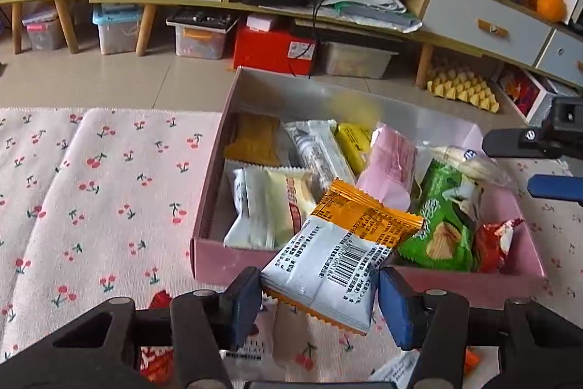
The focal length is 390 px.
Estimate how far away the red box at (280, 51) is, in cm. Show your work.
Real size ≈ 21.6 cm
Opposite edges: (234, 46), (313, 55)
Size in the image = sqrt((313 - 234)^2 + (55 - 46)^2) = 80 px
Depth = focal length * real size / size in the image = 390 * 21.6 / 80 = 105.3 cm
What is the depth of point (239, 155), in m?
0.260
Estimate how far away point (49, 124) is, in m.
0.282
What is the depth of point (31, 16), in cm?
80.5
